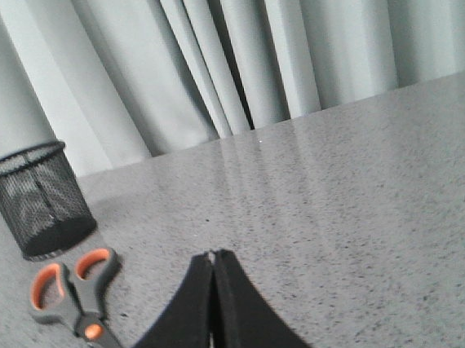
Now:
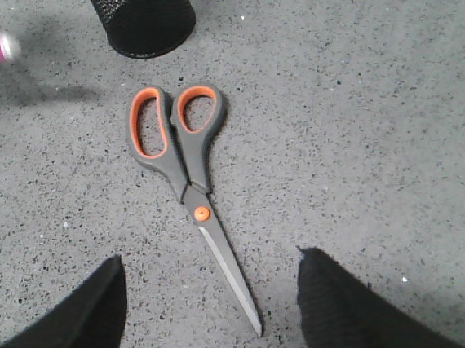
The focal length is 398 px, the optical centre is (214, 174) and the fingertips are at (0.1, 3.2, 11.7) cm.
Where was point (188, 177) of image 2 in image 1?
[81, 310]
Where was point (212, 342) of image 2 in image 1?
out of view
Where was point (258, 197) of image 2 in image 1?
[149, 306]
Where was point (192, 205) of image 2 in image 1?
[84, 327]
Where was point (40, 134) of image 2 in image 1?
out of view
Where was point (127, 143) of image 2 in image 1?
[28, 312]
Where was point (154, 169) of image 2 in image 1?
[51, 319]
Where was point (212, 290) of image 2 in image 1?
out of view
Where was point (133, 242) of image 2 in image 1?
out of view
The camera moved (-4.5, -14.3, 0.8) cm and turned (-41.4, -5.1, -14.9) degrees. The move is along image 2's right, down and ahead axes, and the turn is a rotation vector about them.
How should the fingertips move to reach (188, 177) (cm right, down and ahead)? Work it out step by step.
Same point in image 1: (81, 310)
Lens distortion: small
Corrected for the turn = (81, 310) rotated by (41.4, 5.1, 14.9) degrees = (123, -24)
Parallax in y = -24 - 177 = -201 px
Pixels from centre = -24 - 174 = -198 px
Depth = (focal length · move down - pixels from centre · move ahead) / parallax = (398 · (-14.3) - (-198) · 0.8) / (-201) = (-5691.4 - (-158.4)) / (-201) = -5533 / (-201) = 27.5 cm
Right of the camera = (x - centre x) · depth / focal length = (188 - 214) · 27.5 / 398 = -1.8 cm
Down from the camera = (y - centre y) · depth / focal length = (177 - 174) · 27.5 / 398 = 0.2 cm
Offset = (right, down, depth) - fingertips = (-1.8, 0.2, 27.5) - (0.1, 3.2, 11.7) = (-1.9, -3.0, 15.8) cm
Between the fingers? no
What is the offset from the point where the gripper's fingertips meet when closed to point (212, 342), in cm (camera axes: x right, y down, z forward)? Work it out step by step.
Same point in image 1: out of view, so can't triangulate
Depth by eye ≈ 22.9 cm
Right of the camera = (x - centre x) · depth / focal length = (212 - 214) · 22.9 / 398 = -0.1 cm
Down from the camera = (y - centre y) · depth / focal length = (342 - 174) · 22.9 / 398 = 9.7 cm
Offset = (right, down, depth) - fingertips = (-0.1, 9.7, 22.9) - (0.1, 3.2, 11.7) = (-0.2, 6.5, 11.2) cm
Between the fingers? no
